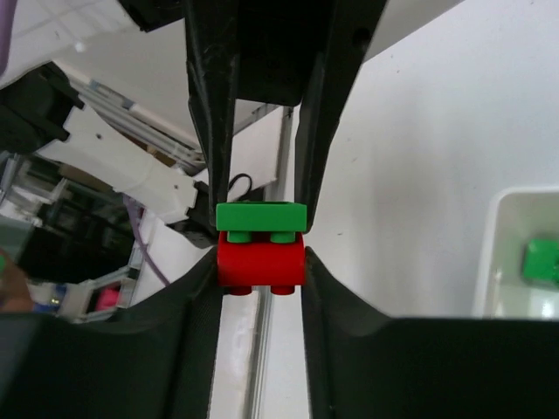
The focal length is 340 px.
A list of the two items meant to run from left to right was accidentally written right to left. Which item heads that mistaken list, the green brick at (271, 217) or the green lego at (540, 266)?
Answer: the green lego
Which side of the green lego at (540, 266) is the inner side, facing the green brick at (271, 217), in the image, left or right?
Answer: left
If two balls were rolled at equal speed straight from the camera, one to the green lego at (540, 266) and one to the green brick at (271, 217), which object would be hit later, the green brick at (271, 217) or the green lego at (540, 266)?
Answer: the green lego
